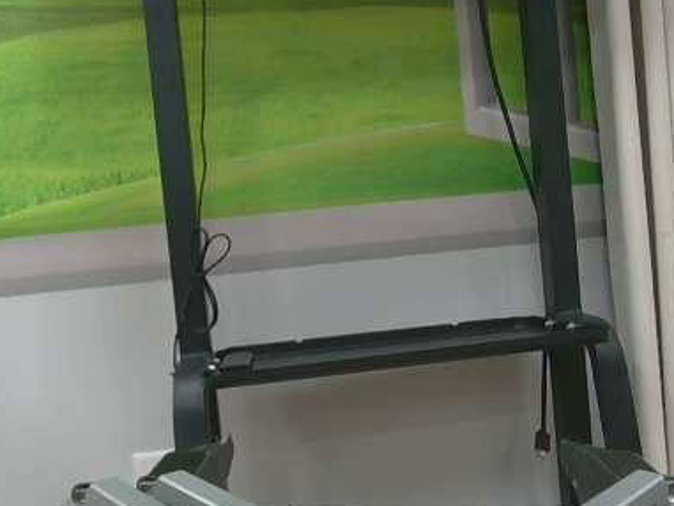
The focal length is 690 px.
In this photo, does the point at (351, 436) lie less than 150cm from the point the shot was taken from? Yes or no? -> yes
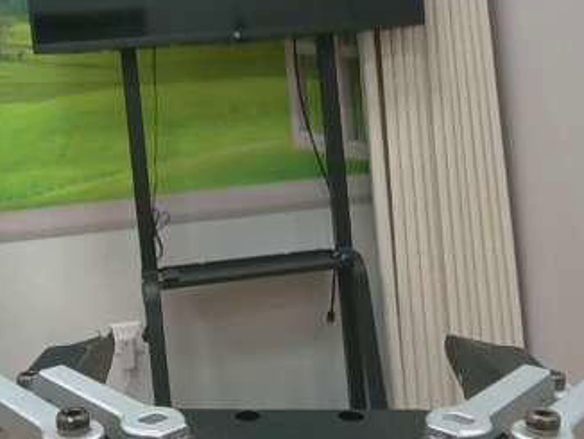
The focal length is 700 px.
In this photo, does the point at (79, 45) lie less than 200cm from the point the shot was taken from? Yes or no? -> yes
